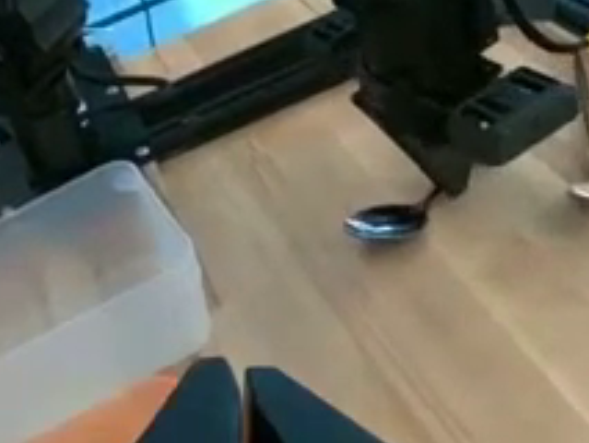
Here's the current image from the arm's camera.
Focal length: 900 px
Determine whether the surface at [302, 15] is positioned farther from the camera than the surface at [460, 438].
yes
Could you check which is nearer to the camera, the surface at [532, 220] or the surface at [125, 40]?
the surface at [532, 220]
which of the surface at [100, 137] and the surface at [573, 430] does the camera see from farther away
the surface at [100, 137]
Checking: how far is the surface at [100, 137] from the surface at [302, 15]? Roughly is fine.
about 23 cm
